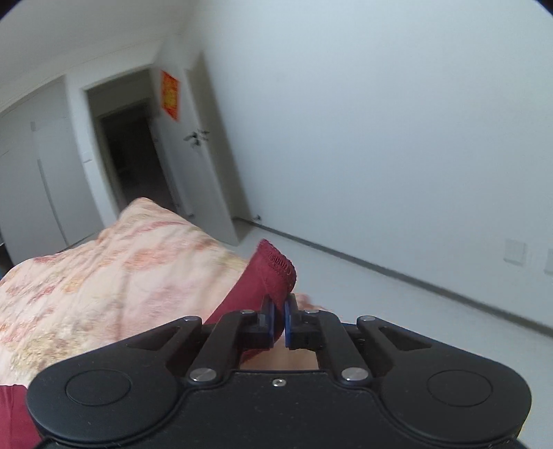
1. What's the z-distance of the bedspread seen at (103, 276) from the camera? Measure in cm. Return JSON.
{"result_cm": 50.5}
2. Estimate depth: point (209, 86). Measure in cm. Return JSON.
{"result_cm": 202.6}
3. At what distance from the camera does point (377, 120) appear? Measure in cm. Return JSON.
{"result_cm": 100.6}
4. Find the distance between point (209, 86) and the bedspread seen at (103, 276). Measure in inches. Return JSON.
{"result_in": 84.3}
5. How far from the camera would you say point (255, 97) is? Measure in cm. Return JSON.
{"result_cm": 159.6}
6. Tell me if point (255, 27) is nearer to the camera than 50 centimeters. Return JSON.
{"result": false}
